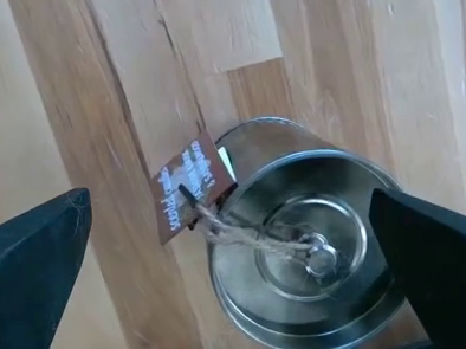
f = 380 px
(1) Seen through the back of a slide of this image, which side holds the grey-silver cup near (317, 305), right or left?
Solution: Left.
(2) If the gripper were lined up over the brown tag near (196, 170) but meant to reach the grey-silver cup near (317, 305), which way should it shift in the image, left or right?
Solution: Right.
